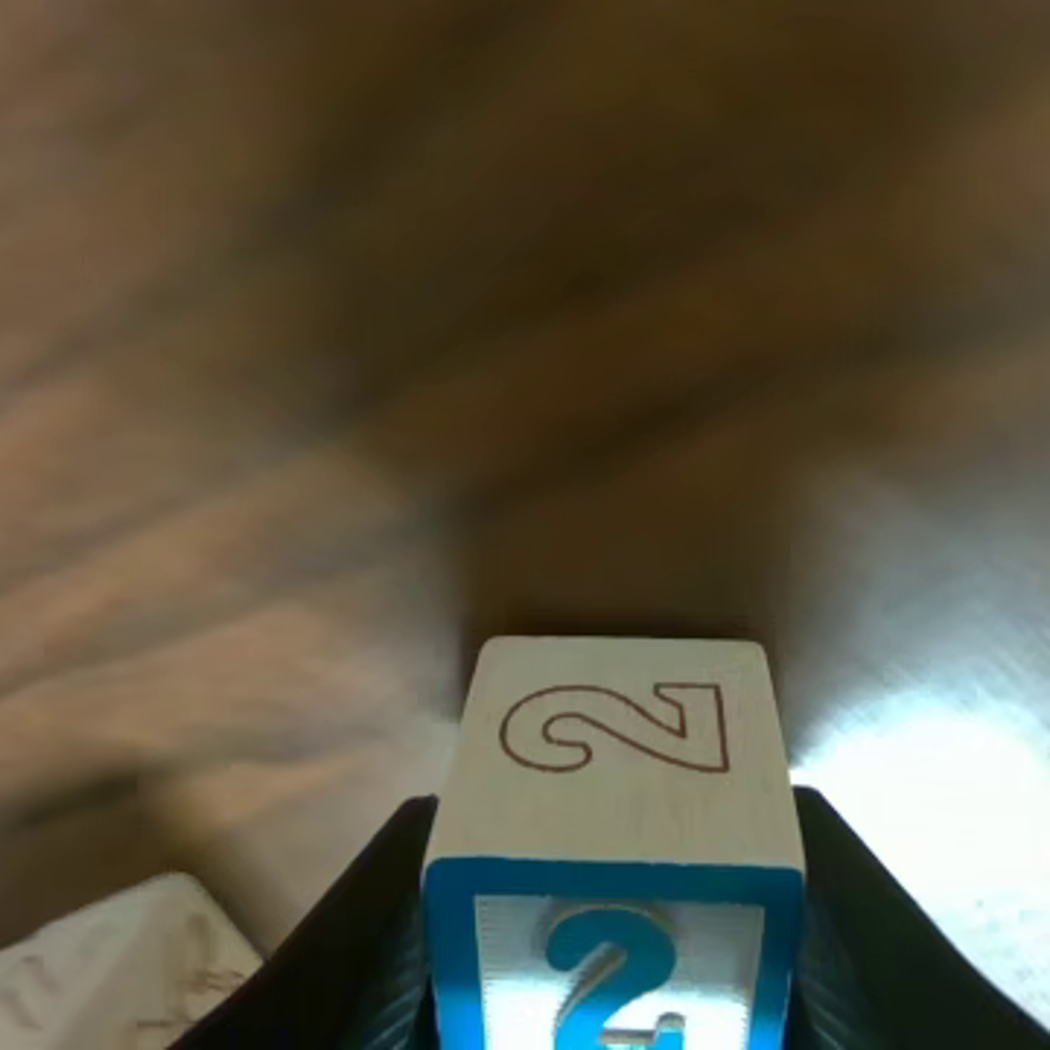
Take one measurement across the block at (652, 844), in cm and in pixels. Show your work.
Actual size ~ 2.9 cm
Endpoints: (430, 844), (800, 844)
Size in pixels = 800 - 430 = 370 px
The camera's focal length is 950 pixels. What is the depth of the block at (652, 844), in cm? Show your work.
Distance = focal length * actual size / size in pixels = 950 * 2.9 / 370 = 7.4 cm
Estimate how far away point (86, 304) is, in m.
0.097
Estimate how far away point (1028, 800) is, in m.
0.102
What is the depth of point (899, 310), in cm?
8.5
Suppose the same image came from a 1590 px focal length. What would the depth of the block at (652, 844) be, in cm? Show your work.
Distance = focal length * actual size / size in pixels = 1590 * 2.9 / 370 = 12.5 cm
